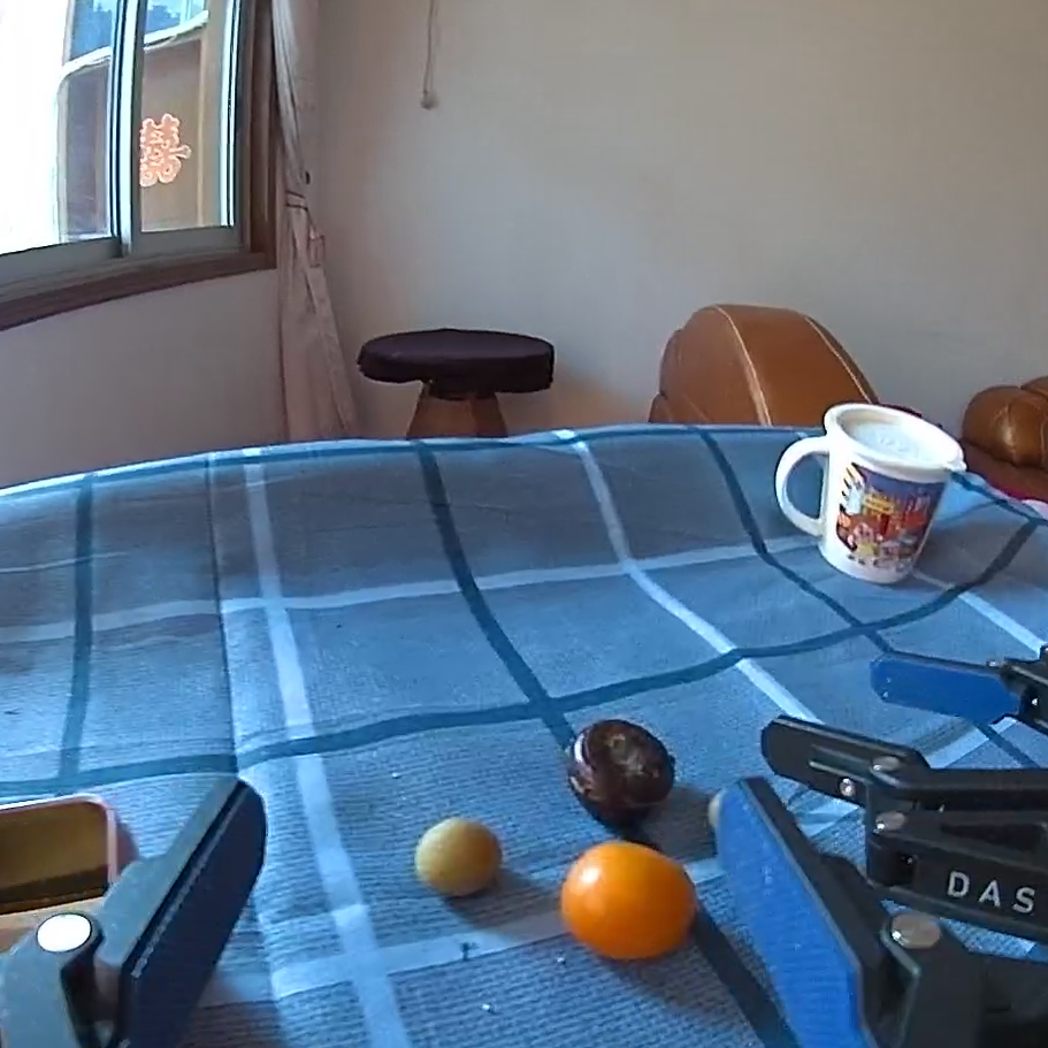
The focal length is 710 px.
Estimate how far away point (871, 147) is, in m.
1.800
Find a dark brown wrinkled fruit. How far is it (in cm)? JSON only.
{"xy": [619, 767], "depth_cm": 24.3}
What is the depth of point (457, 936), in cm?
20.1
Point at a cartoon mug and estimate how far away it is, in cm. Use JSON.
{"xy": [894, 460], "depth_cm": 37.1}
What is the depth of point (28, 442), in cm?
121.4
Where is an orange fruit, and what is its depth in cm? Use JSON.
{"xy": [625, 902], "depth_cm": 18.5}
